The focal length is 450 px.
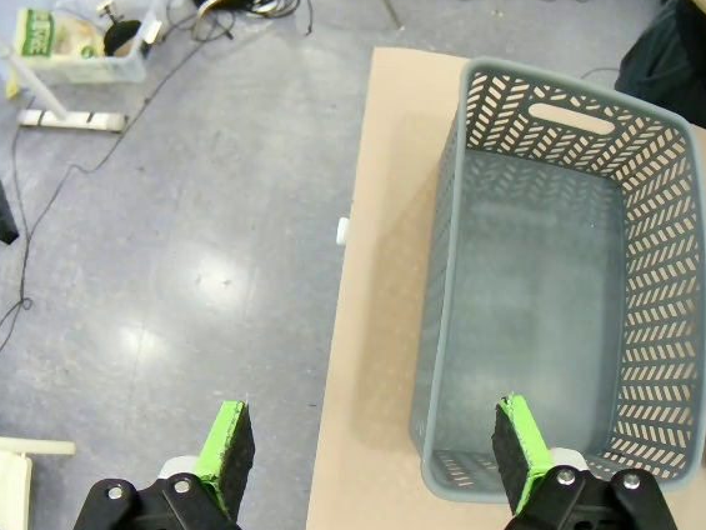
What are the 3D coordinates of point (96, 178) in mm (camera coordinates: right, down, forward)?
(-843, -285, 1311)

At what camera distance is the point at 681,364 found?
288 mm

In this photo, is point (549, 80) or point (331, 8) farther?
point (331, 8)

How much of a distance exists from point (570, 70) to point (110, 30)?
5.723 feet

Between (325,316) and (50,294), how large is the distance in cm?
89.1

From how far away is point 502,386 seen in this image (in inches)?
14.63

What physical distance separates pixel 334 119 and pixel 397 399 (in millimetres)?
1156

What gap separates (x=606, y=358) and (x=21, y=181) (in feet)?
5.732

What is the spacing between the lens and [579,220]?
16.01 inches

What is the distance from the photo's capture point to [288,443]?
115.4cm

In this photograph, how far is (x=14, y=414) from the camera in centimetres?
112.7

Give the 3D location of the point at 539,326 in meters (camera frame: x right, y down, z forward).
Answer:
(0.168, 0.056, 0.384)

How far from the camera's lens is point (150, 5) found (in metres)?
1.375

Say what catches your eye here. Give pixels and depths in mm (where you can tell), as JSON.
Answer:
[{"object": "clear bin", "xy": [83, 24]}, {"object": "grey basket", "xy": [662, 274], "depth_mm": 332}]

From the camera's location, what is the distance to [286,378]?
119.3cm

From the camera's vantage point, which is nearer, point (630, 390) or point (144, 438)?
point (630, 390)

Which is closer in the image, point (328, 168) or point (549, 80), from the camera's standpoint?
point (549, 80)

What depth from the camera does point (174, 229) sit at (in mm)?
1279
